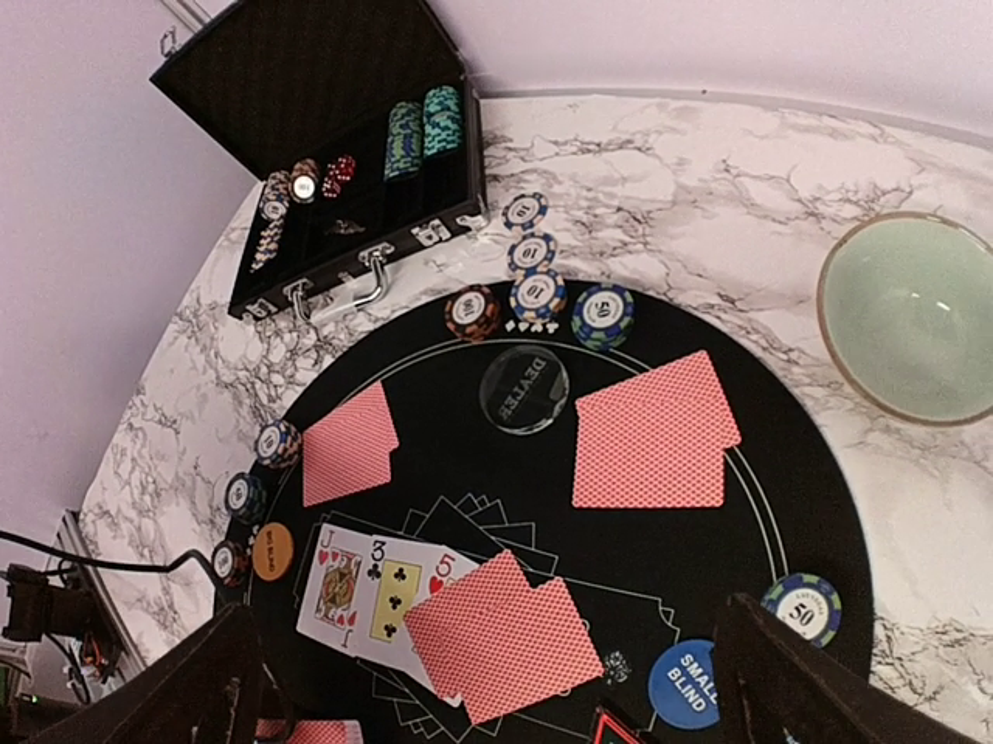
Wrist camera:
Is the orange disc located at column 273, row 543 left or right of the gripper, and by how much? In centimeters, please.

From here, 17.0 centimeters to the left.

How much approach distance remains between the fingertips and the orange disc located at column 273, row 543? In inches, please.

I'd say 9.2 inches.

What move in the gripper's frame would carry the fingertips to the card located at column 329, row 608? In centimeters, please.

You'd move 11.1 centimeters to the left, 22.2 centimeters down and 17.9 centimeters forward.

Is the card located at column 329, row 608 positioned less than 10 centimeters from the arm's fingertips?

No

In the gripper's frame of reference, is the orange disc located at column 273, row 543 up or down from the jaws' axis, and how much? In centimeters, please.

The gripper should go 21.4 centimeters down.

